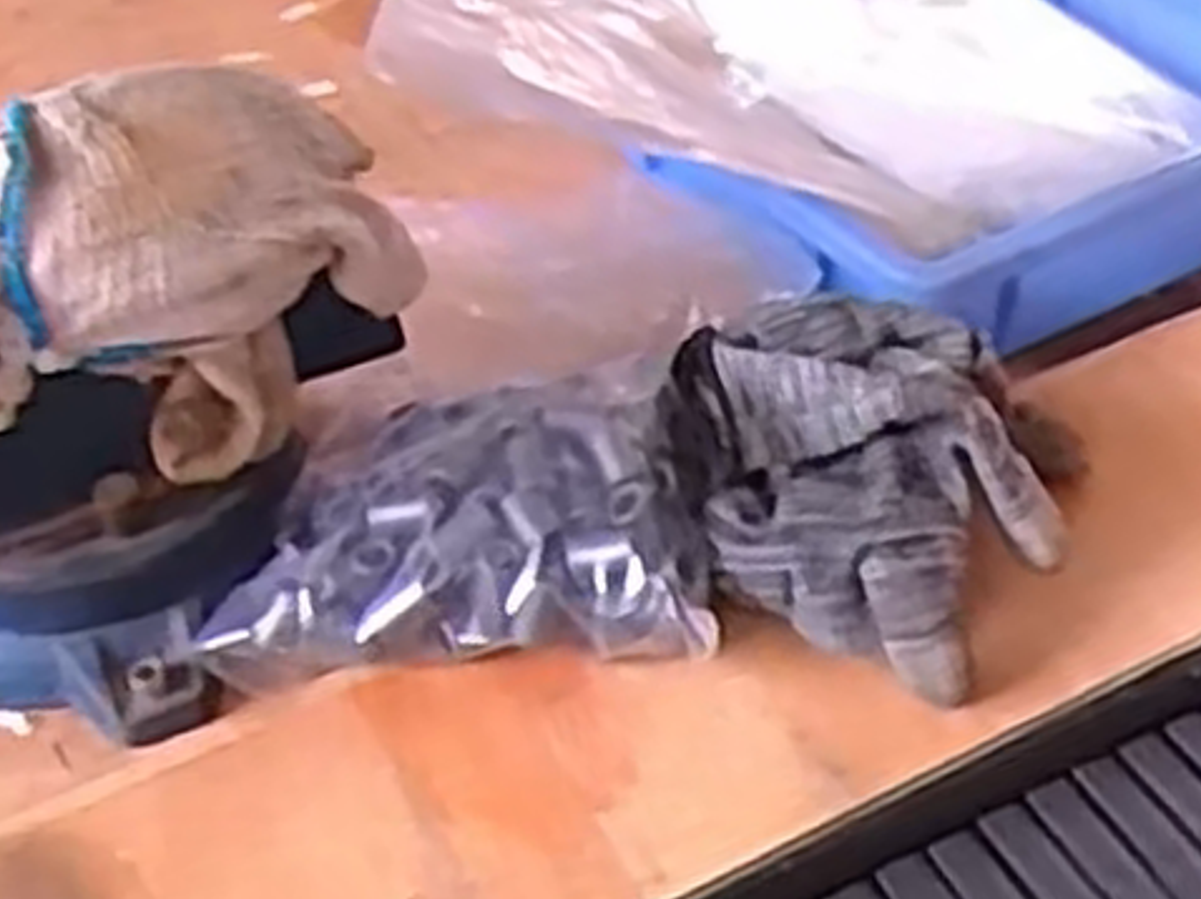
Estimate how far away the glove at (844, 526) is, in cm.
53.7
